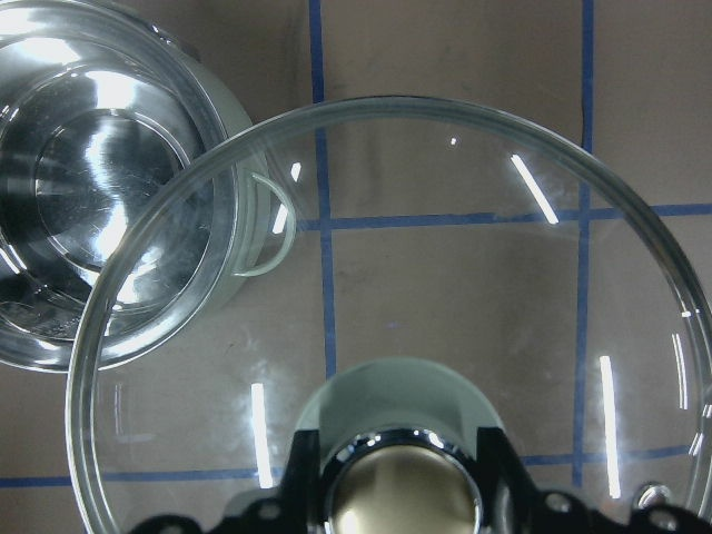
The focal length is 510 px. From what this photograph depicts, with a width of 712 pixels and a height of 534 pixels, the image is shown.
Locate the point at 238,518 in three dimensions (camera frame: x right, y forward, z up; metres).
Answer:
(-0.026, 0.108, -0.054)

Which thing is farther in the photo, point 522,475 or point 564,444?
point 564,444

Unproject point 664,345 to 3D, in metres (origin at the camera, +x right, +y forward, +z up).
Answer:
(0.287, 0.488, -0.078)

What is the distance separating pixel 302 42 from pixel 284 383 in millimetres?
308

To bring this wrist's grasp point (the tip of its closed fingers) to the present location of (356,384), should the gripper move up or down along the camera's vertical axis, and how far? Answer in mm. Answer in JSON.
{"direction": "up", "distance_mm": 23}

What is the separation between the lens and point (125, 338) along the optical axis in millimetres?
352

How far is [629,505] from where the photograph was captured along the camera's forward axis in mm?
505

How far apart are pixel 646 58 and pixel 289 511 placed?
0.494 m

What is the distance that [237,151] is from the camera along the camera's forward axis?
19.9cm

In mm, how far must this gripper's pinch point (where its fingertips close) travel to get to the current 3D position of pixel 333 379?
31

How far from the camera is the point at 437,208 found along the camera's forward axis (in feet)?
1.533

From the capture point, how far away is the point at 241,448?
0.493 meters

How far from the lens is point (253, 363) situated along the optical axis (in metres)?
0.483

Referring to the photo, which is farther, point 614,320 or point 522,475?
point 614,320

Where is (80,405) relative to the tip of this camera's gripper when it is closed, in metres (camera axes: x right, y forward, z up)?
(-0.118, 0.035, 0.006)

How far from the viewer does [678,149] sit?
0.464 metres

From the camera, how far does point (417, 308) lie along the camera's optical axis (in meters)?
0.479

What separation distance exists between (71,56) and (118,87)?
0.123 ft

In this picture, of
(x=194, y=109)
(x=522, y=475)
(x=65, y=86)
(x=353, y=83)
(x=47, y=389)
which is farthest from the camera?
(x=47, y=389)

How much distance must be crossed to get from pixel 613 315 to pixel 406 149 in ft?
0.816

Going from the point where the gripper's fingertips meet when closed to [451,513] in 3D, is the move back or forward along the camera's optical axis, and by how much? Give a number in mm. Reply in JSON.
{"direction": "back", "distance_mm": 30}

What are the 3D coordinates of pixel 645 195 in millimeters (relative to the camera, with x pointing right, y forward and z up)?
(258, 469, 62)

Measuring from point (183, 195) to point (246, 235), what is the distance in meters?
0.147

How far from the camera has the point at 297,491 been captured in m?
0.119

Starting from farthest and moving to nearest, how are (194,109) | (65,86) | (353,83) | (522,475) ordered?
1. (353,83)
2. (65,86)
3. (194,109)
4. (522,475)

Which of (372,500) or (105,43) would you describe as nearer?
(372,500)

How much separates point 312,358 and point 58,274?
22.6 centimetres
